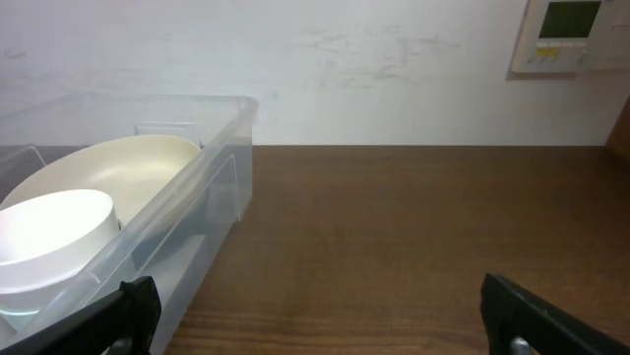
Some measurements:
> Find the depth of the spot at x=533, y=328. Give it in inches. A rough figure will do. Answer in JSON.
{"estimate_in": 3}
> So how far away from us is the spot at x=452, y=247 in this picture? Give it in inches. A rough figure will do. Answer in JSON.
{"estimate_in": 14}
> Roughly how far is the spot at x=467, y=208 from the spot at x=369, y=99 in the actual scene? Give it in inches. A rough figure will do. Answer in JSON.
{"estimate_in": 10}
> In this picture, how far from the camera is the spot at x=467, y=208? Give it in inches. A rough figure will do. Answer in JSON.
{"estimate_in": 17}
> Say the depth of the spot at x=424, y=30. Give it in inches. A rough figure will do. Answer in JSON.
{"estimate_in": 21}
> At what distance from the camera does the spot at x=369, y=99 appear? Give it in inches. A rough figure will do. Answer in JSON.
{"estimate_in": 23}
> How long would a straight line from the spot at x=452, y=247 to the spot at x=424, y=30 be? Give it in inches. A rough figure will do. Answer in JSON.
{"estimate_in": 14}
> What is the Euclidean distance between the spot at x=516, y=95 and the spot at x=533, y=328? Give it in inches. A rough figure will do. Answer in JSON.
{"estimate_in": 25}
